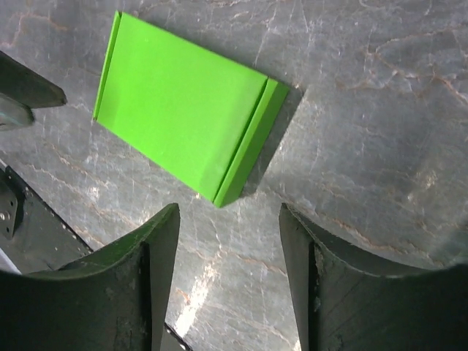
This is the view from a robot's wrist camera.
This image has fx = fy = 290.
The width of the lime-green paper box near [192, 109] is seventy-eight millimetres.
